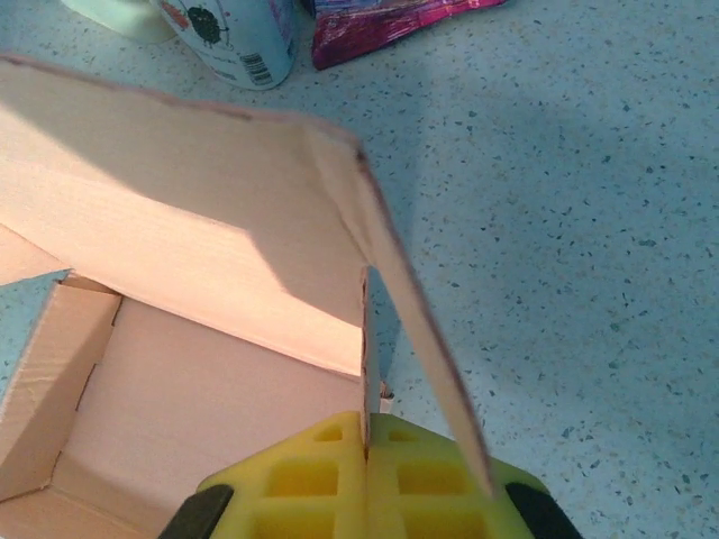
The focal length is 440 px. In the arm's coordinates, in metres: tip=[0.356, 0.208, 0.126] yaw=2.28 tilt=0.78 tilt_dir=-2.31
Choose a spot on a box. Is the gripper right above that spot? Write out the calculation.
Box: at (190, 381)
Where the gripper would land: (397, 425)
Error right in the image ≈ -0.101 m
Error up in the image ≈ 0.021 m
Image right, in the arm's axes = (cos(yaw), sin(yaw)) = (cos(2.28), sin(2.28)) = (-0.651, 0.759)
Image up, in the arm's axes = (-sin(yaw), cos(yaw)) = (-0.759, -0.651)
Move = error right · image right + error up · image up = -0.101 · (-0.651, 0.759) + 0.021 · (-0.759, -0.651) = (0.050, -0.090) m
Goal = tip + move = (0.356, 0.208) + (0.050, -0.090) = (0.406, 0.118) m
Distance to move = √(0.050² + (-0.090)²) = 0.103 m
Lined up (within 0.02 m)? 0.103 ≥ 0.02, so no
